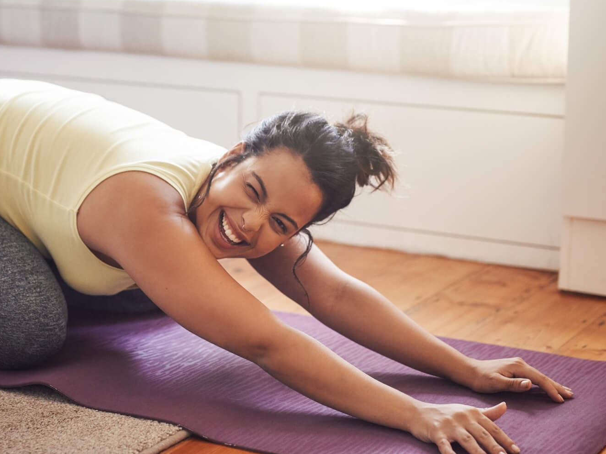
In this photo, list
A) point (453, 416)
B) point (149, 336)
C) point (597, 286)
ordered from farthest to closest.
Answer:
point (597, 286), point (149, 336), point (453, 416)

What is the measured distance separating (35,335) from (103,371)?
0.38 feet

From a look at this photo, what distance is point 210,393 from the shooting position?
1.42 metres

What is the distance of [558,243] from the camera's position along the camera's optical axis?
83.4 inches

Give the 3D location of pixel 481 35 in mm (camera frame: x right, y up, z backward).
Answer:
(364, 393, -2062)

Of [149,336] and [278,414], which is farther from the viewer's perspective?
[149,336]

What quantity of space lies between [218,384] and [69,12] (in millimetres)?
1356

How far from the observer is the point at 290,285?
4.94 feet

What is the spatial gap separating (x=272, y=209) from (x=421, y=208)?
1.02 metres

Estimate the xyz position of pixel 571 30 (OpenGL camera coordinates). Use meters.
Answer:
(0.50, 0.36, -1.87)

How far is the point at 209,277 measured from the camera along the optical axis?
1251mm

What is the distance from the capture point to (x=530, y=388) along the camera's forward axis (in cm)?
144

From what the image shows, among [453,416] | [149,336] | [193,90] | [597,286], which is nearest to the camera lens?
[453,416]

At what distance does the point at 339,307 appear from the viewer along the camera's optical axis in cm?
148

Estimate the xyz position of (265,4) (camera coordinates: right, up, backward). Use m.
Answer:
(-0.09, 0.51, -2.29)

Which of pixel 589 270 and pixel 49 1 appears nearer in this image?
pixel 589 270

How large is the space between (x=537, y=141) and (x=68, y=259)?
1.06m

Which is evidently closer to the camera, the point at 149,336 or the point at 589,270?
the point at 149,336

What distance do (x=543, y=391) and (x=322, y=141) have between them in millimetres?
494

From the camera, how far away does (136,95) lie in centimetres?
250

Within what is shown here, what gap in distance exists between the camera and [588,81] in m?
1.87

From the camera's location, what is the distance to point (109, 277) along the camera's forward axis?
1458 millimetres

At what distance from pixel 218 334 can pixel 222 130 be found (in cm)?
122
